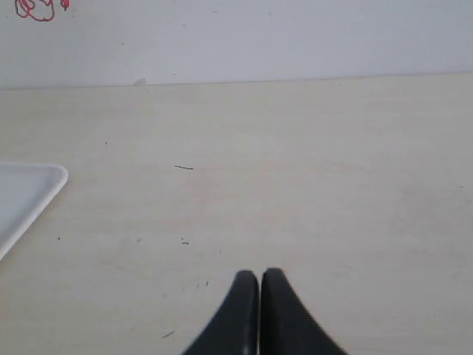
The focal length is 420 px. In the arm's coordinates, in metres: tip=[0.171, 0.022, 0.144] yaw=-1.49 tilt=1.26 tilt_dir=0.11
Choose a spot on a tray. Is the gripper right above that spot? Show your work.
Tray: pixel (22, 197)
Going straight down, the gripper lands: below the picture
Offset right in the picture ≈ -0.259 m
Offset up in the picture ≈ 0.272 m
Picture right, in the arm's axes = (cos(yaw), sin(yaw)) = (cos(-1.49), sin(-1.49)) = (0.081, -0.997)
Picture up, in the arm's axes = (-sin(yaw), cos(yaw)) = (0.997, 0.081)
Move = offset right * picture right + offset up * picture up = -0.259 * (0.081, -0.997) + 0.272 * (0.997, 0.081) = (0.250, 0.280) m
Goal = tip + move = (0.171, 0.022) + (0.250, 0.280) = (0.421, 0.302) m
Distance to move = sqrt(0.250^2 + 0.280^2) = 0.375 m
Lined up (within 0.02 m)? 0.375 >= 0.02, so no
